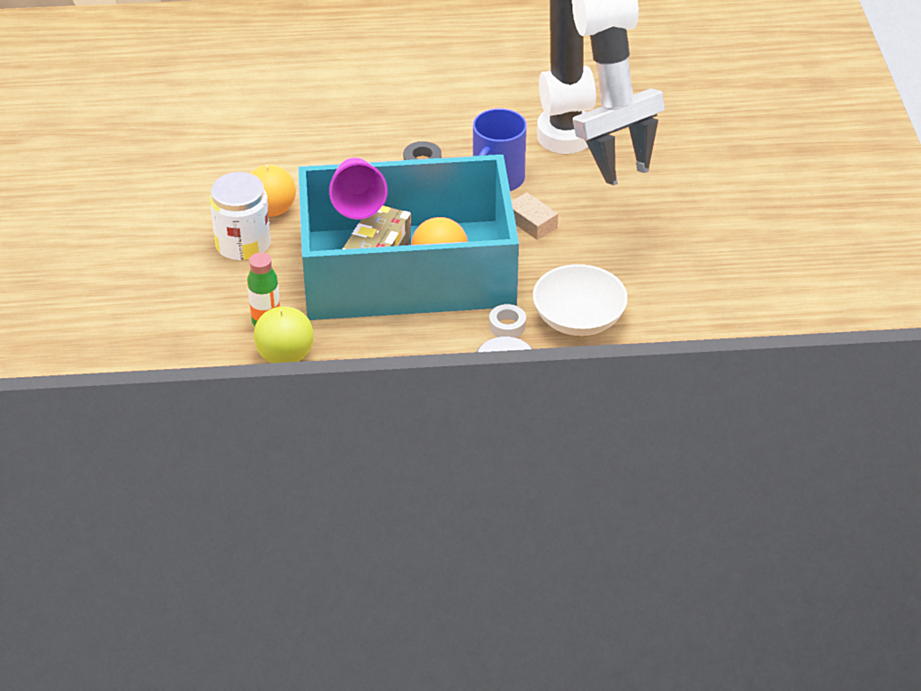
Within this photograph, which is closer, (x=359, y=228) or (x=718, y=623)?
(x=718, y=623)

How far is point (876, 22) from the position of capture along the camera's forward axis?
4409 millimetres

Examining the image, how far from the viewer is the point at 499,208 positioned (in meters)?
2.632

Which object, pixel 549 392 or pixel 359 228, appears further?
pixel 359 228

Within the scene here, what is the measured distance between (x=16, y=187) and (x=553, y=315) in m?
0.865

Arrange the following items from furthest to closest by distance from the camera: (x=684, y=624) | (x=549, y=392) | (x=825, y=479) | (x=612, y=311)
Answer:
(x=612, y=311) → (x=684, y=624) → (x=825, y=479) → (x=549, y=392)

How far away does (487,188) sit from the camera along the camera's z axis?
8.747ft

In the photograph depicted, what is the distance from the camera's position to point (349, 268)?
2498mm

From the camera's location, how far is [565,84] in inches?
108.76

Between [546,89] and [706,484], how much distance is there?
82.7 centimetres

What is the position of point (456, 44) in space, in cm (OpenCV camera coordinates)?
(-0.7, -50.9, 304.7)

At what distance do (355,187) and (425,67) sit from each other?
453 mm

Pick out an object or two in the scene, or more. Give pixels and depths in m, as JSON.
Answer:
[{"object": "cup", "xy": [357, 189], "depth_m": 2.622}, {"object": "jar", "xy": [240, 216], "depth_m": 2.586}]

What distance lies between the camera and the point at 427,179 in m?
2.644

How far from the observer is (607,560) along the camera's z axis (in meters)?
2.282

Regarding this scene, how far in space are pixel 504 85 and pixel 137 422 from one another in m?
1.142

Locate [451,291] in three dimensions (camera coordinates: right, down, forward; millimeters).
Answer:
(-13, -77, 2545)

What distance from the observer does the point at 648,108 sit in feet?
8.265
